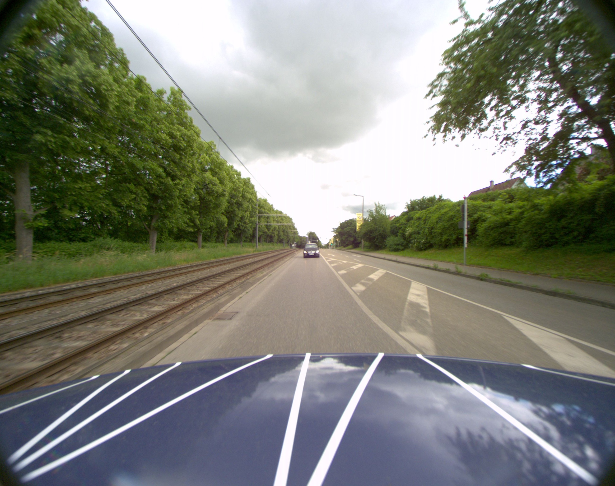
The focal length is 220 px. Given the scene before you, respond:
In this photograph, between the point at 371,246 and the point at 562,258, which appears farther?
the point at 371,246

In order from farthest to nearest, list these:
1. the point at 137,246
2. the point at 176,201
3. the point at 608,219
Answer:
the point at 176,201 → the point at 137,246 → the point at 608,219

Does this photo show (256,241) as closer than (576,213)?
No

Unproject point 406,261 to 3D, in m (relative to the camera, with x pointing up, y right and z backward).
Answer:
(-1.36, 8.44, -18.65)

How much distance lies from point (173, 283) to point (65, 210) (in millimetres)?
9054

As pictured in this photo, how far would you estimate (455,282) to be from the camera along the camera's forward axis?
31.0 feet

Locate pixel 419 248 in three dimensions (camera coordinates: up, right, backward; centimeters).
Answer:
(-37, 1171, -2273)

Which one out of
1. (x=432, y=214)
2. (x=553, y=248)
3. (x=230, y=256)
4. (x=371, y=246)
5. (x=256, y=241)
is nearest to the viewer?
(x=553, y=248)

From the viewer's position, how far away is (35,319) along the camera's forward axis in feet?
17.6

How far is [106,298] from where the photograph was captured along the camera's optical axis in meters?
7.36

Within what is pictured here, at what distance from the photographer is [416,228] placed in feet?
75.1

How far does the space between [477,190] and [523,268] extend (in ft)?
140

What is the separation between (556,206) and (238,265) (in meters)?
20.1

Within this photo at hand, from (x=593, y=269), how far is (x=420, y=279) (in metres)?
6.60

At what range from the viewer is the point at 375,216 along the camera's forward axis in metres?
34.2

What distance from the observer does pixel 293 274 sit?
1197 cm

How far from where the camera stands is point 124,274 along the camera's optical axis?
36.3 ft

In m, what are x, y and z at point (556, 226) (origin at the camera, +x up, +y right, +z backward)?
(0.98, 12.73, -11.07)

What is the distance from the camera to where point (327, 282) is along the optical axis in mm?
9116

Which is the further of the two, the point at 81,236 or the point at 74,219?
the point at 81,236

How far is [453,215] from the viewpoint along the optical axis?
709 inches

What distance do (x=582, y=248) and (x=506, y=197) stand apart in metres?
7.89

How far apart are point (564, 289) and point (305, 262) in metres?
14.5
